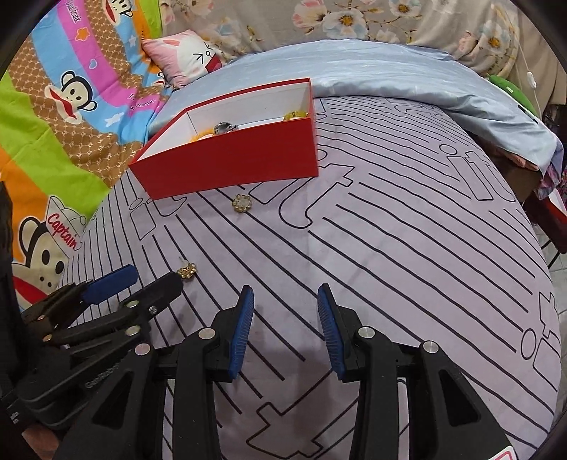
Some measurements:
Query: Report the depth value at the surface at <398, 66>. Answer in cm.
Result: 42.0 centimetres, roughly.
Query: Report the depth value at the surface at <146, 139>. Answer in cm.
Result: 44.3 centimetres, roughly.
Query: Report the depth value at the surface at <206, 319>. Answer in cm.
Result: 15.2 centimetres, roughly.
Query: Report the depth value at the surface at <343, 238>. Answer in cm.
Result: 16.9 centimetres, roughly.
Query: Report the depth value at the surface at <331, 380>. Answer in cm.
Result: 11.1 centimetres, roughly.
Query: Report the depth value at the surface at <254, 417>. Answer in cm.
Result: 10.2 centimetres, roughly.
